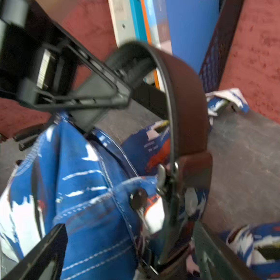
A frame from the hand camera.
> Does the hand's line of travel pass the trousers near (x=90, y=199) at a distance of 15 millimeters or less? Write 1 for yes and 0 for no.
0
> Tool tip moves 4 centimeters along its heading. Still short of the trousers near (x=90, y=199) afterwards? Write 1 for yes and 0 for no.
0
